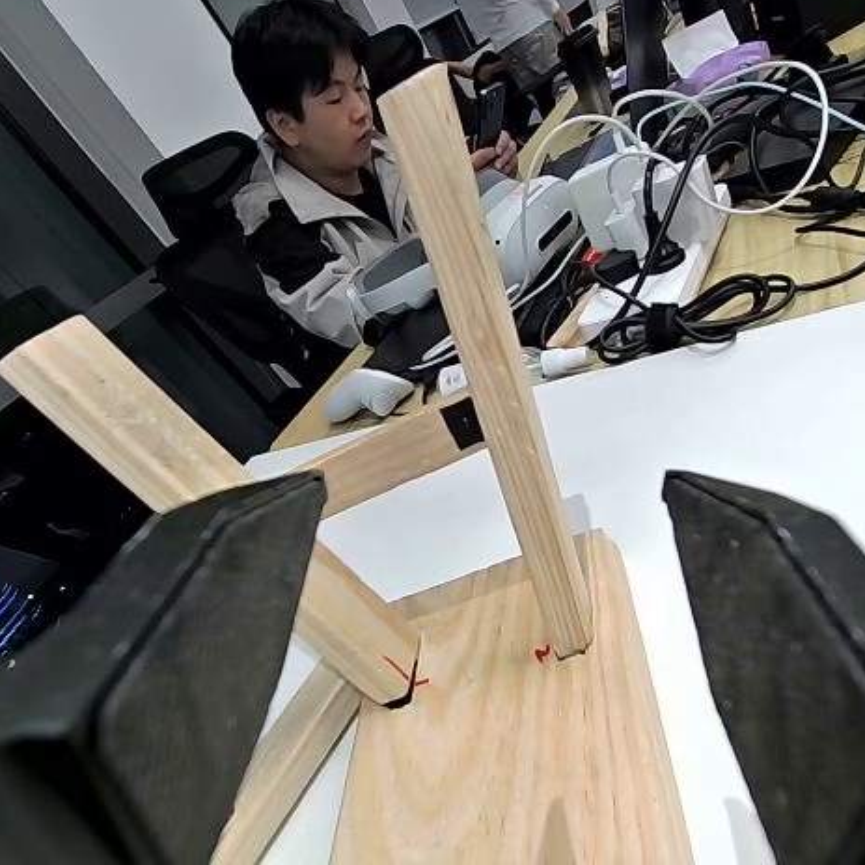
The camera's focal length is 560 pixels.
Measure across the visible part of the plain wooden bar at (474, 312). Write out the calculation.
True size ≈ 21.3 cm
Edge pixels: (411, 81), (568, 654)
Size in the image = √((568 - 411)² + (654 - 81)²) = 594 px
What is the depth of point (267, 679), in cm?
8.0
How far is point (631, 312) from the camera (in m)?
0.453
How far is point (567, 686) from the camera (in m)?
0.232
